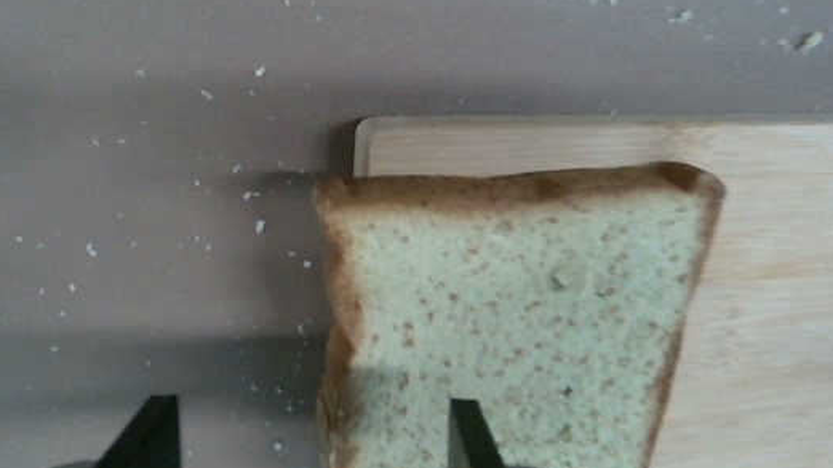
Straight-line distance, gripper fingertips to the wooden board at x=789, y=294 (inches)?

6.8 inches.

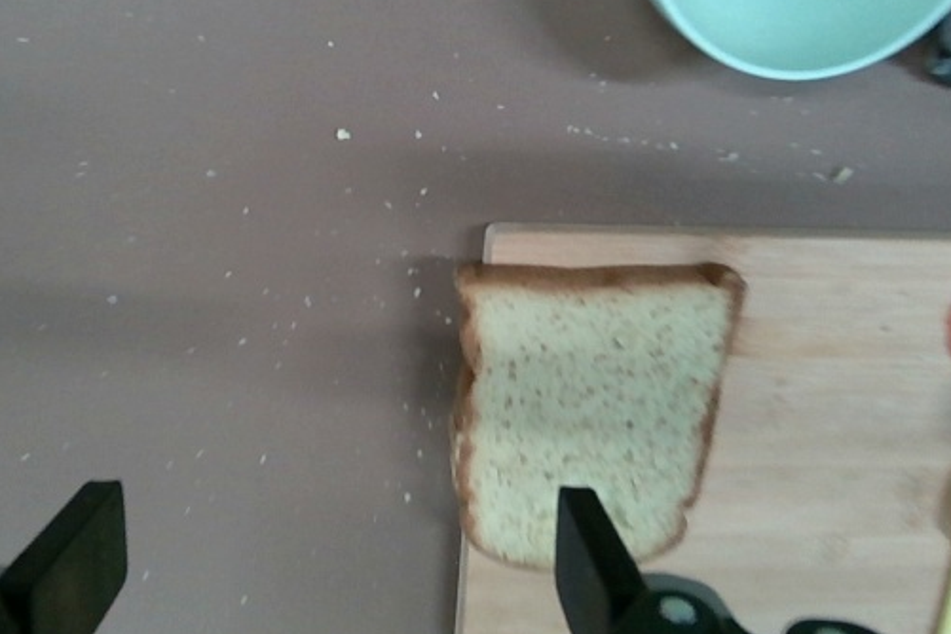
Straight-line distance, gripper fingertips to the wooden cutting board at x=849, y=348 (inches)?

10.2 inches.

